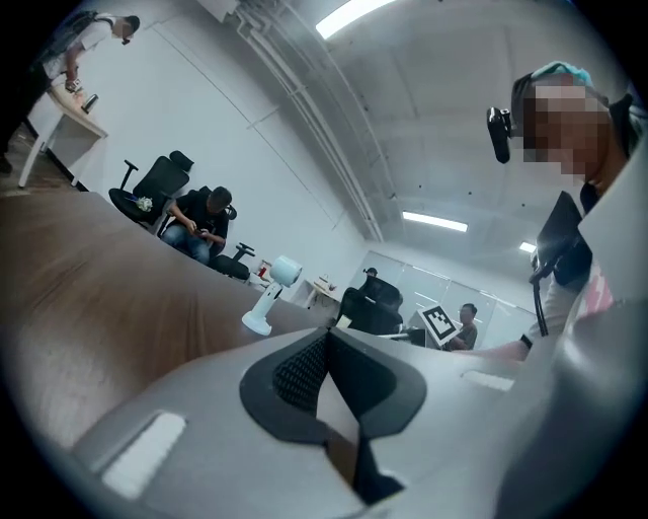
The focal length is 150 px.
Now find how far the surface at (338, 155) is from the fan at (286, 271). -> 9 ft
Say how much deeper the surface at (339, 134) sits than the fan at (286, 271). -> 7 ft
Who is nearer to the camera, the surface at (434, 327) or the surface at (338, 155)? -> the surface at (434, 327)
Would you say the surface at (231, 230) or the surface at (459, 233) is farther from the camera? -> the surface at (459, 233)
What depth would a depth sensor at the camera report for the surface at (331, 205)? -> 11 ft
